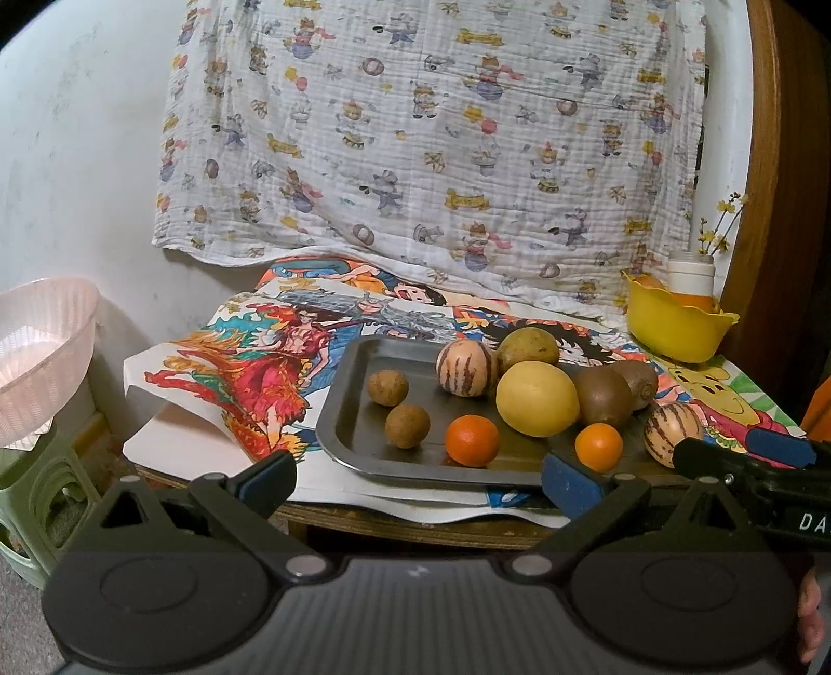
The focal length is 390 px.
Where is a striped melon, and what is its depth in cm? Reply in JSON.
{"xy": [465, 370], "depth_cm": 30.5}
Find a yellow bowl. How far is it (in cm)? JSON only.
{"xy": [675, 333], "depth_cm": 48.2}
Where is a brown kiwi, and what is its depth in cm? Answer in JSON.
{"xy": [603, 396], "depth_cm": 28.4}
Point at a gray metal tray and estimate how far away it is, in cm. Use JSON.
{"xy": [348, 416], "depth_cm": 25.5}
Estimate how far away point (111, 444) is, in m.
0.816
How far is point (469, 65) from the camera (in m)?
0.473
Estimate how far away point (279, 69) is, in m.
0.480
